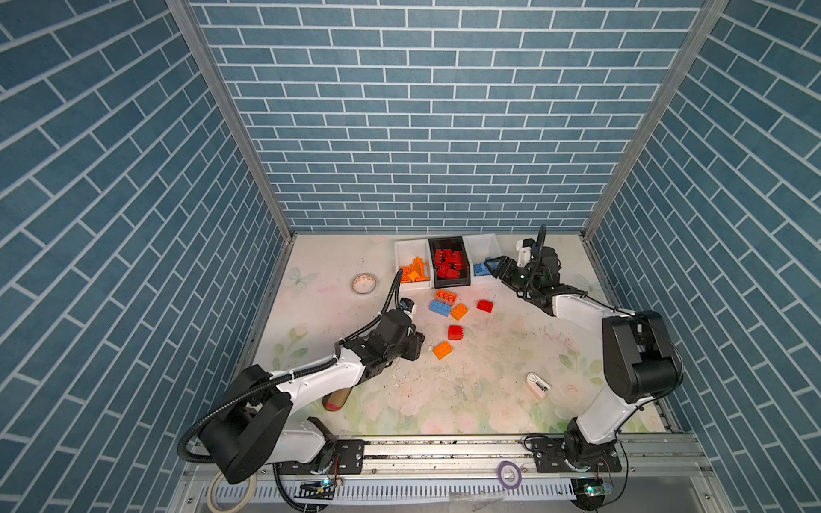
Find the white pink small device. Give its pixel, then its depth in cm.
(537, 384), 84.9 cm
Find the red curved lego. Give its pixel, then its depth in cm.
(482, 305), 101.4 cm
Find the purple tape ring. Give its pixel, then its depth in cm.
(509, 475), 73.3 cm
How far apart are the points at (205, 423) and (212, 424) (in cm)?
0.9
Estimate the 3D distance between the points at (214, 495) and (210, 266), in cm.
53.1
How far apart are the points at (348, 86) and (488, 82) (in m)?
0.38
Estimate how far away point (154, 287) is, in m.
0.65
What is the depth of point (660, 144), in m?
0.90
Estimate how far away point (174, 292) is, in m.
0.70
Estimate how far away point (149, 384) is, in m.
0.63
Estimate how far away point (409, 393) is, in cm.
85.4
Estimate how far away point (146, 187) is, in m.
0.63
